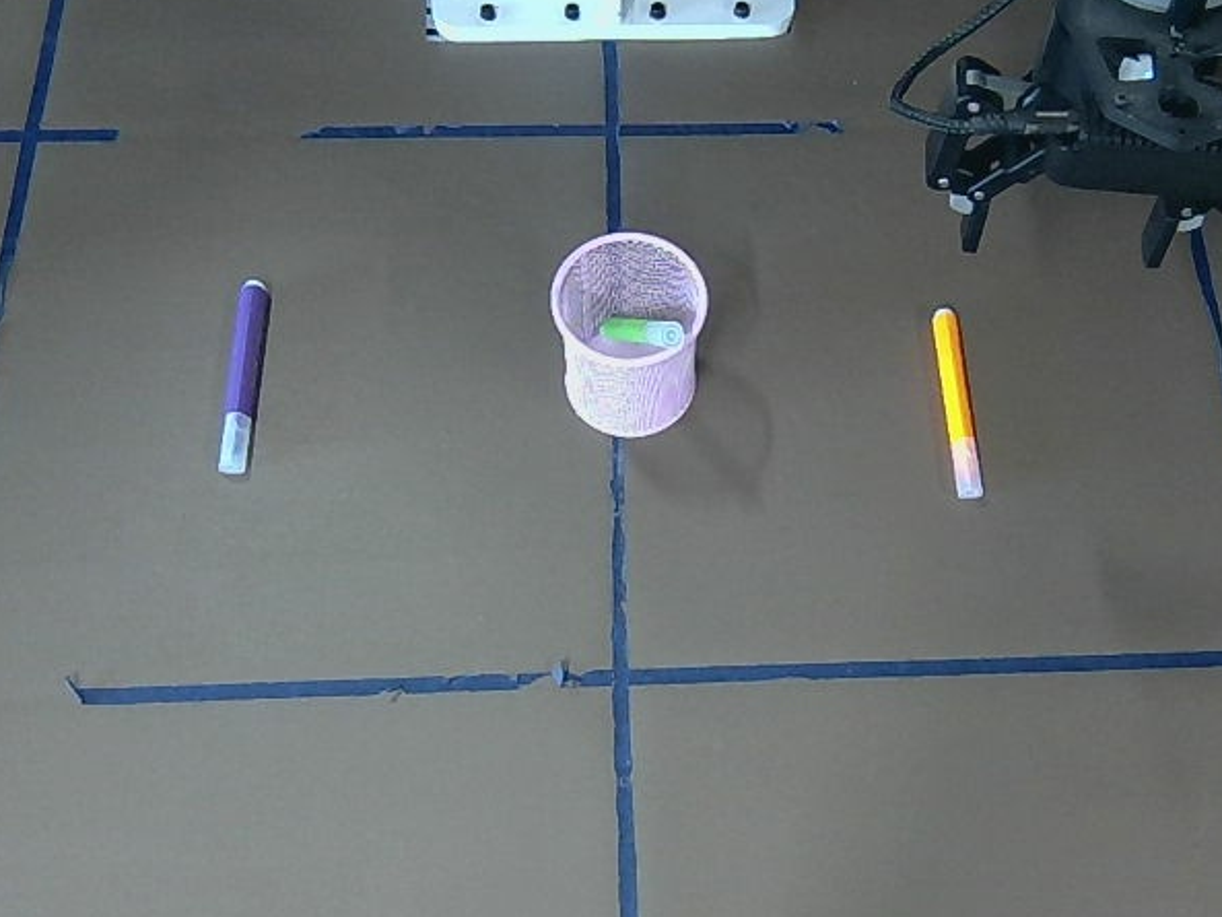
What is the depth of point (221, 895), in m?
0.779
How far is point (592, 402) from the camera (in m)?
0.881
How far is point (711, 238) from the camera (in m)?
0.964
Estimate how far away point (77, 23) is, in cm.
101.4
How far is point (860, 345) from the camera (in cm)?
93.2
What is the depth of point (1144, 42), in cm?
55.6
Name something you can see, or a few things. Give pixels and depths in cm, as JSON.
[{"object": "orange highlighter pen", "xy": [957, 390], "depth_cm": 91.4}, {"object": "purple highlighter pen", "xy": [252, 310], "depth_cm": 91.7}]
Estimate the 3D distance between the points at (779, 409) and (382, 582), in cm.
27.0
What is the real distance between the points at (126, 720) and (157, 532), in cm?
11.5
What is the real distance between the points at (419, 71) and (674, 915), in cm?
61.3
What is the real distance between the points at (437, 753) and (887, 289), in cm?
42.2
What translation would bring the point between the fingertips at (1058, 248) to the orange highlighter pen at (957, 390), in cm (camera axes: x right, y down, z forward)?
-1.9, 5.6, 19.2
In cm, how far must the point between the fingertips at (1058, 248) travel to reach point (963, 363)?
20.4
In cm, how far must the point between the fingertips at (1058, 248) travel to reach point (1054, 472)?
21.9
